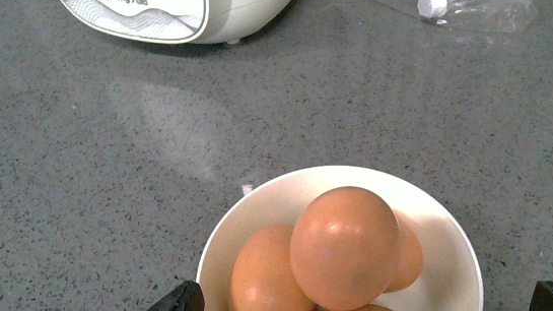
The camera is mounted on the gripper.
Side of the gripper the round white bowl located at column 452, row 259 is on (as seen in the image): right
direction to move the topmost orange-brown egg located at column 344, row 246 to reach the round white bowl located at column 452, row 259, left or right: right
